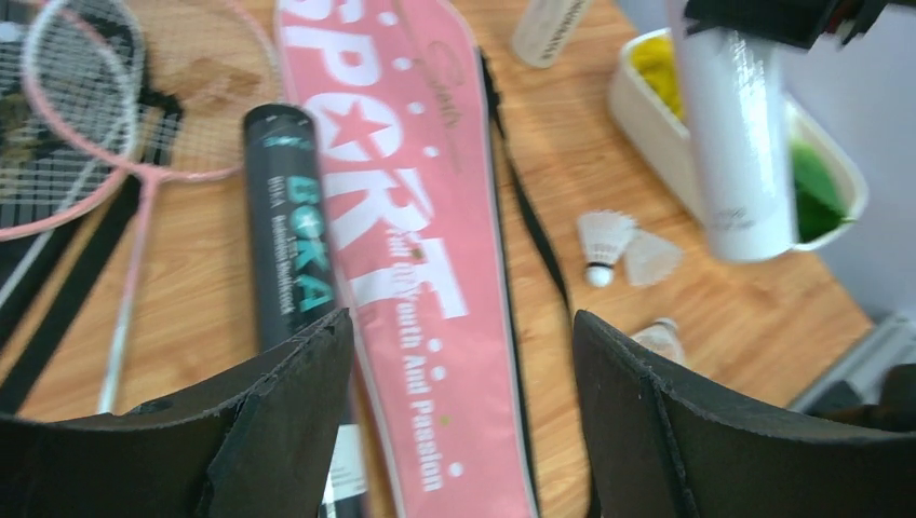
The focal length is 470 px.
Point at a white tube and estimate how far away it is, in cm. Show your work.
Location: (729, 70)
Opposite edges: (723, 30), (758, 260)
Size in pixels = sqrt((758 - 723)^2 + (260 - 30)^2) = 233 px
True size: about 17.1 cm
Distance = focal length * true size / size in pixels = 470 * 17.1 / 233 = 34.5 cm
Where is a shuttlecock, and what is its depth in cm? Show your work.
Location: (605, 226)
Opposite edges: (607, 210), (607, 284)
Size in pixels = 284 - 210 = 74 px
True size: about 7.8 cm
Distance = focal length * true size / size in pixels = 470 * 7.8 / 74 = 49.5 cm
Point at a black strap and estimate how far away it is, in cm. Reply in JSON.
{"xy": [529, 215], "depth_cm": 52.5}
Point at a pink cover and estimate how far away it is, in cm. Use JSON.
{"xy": [379, 65], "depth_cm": 54.0}
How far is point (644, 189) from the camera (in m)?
0.616
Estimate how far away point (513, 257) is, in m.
0.494
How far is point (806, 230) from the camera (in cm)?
58.1
